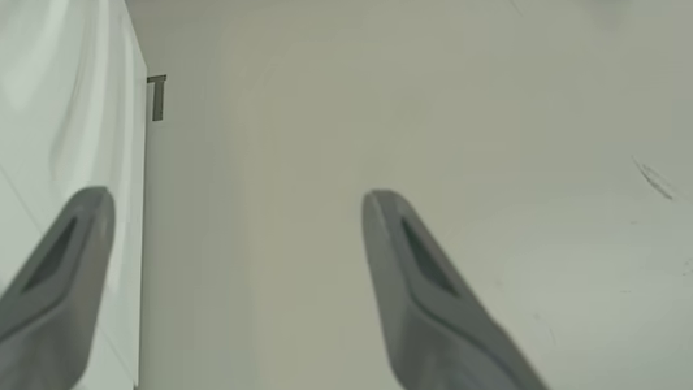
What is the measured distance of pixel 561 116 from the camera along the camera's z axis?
2.163 feet

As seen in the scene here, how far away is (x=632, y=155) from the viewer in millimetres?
623

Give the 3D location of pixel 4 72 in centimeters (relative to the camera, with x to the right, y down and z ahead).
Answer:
(-17.2, -6.2, 29.4)

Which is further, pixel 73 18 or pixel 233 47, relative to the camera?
pixel 233 47

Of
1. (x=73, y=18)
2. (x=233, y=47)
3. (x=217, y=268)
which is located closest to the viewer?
(x=73, y=18)

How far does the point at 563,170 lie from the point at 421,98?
0.497 feet

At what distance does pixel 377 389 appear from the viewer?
0.481 metres

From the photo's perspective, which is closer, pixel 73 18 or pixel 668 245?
pixel 73 18

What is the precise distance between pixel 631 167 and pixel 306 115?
29.5cm

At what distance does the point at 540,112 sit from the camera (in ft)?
2.175

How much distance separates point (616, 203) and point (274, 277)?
0.289 meters

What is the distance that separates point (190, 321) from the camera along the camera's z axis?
51.5cm

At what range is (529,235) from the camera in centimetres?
57.0

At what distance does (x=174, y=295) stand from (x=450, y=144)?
294 millimetres

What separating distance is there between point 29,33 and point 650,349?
1.528ft

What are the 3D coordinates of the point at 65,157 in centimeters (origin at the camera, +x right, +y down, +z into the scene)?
(-17.4, -2.2, 37.4)

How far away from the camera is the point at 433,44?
2.425 feet

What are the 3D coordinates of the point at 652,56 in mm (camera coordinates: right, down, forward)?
(300, -141, 709)

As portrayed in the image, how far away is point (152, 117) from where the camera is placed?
0.676 m

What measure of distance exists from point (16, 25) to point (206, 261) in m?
0.286

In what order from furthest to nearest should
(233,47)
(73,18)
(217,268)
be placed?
(233,47), (217,268), (73,18)

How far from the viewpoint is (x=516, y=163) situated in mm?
623

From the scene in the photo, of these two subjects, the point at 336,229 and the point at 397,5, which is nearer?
the point at 336,229
